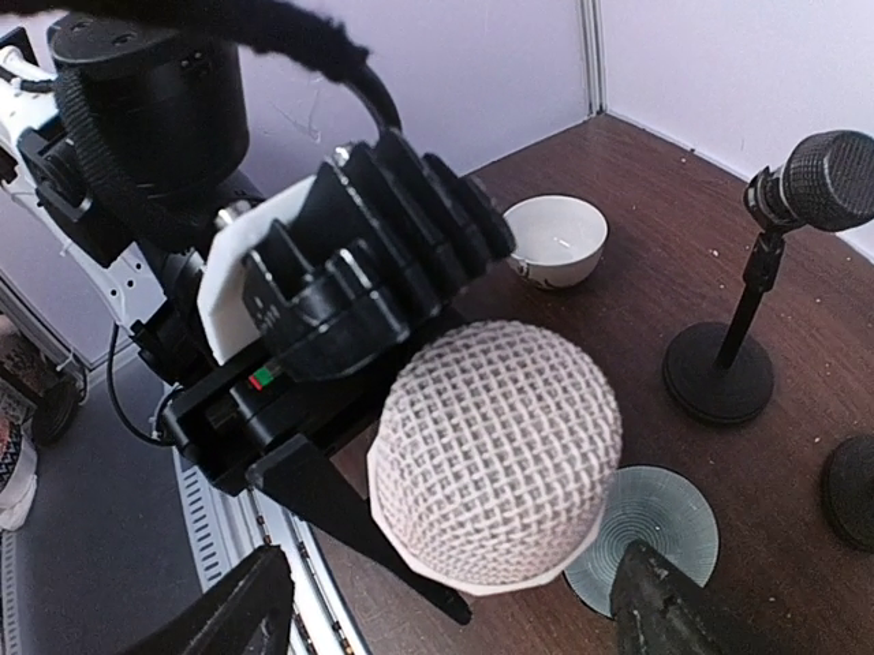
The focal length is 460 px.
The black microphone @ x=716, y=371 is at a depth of 0.369 m.
